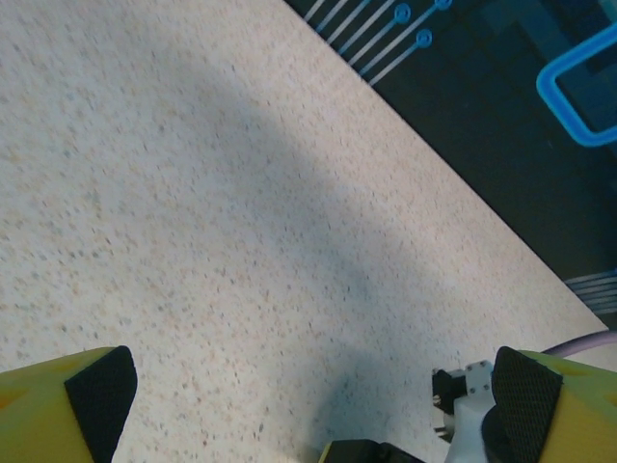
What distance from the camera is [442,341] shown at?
0.41 metres

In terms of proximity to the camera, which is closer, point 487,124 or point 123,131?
point 123,131

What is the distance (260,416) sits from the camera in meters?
0.27

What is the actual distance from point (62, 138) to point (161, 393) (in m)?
0.18

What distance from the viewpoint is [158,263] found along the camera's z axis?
257 millimetres

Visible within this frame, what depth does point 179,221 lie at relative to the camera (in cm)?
27.5

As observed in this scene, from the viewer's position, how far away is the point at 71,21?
0.894 feet

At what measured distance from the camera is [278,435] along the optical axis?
27.0 cm

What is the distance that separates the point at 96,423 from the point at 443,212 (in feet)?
1.55

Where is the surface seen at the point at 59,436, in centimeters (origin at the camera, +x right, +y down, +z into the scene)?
(-4.6, 3.8, 6.9)

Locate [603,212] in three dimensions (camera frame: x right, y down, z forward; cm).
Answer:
(41.6, -2.6, 52.5)

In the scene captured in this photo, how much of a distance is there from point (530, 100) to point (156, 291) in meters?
0.45

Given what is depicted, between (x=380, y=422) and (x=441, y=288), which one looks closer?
(x=380, y=422)

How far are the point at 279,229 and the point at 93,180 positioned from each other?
145 millimetres

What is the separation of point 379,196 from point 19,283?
0.33 meters

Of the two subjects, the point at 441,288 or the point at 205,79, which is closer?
the point at 205,79

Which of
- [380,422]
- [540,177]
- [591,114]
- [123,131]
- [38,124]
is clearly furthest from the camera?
[540,177]

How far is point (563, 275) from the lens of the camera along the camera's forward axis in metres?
0.65

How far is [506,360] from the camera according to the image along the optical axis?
9.2 cm

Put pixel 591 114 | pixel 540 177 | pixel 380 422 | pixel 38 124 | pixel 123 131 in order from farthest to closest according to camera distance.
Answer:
pixel 540 177 → pixel 591 114 → pixel 380 422 → pixel 123 131 → pixel 38 124

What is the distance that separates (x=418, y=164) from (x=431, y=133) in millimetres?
55

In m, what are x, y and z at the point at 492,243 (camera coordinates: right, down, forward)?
(0.268, 0.018, 0.544)

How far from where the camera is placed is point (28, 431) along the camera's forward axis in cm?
6.2
